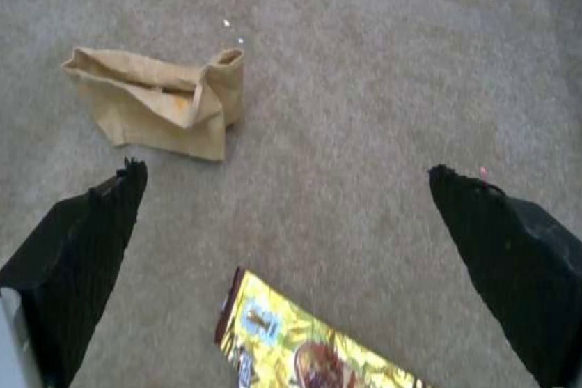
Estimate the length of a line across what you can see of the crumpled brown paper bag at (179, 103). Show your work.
True size ≈ 16.8 cm
Edge pixels: (85, 102), (242, 104)
Apparent size = √((242 − 85)² + (104 − 102)²) = 157 px
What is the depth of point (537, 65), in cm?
42.6
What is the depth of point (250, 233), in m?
0.326
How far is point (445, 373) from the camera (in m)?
0.273
